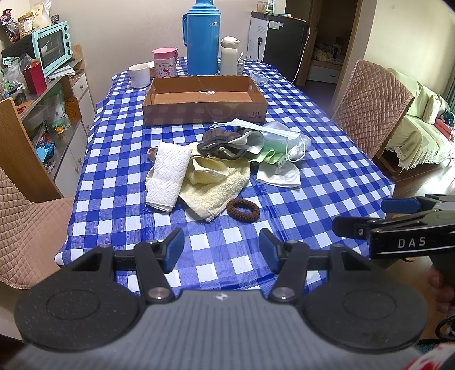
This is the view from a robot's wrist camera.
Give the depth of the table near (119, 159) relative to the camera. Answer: About 45.3cm.
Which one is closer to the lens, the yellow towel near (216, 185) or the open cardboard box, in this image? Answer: The yellow towel.
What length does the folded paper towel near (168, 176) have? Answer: About 11.9cm.
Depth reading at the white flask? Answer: About 70.8cm.
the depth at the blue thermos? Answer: About 65.3cm.
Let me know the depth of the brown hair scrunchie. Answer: About 38.2cm.
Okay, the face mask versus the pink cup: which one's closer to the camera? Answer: The face mask.
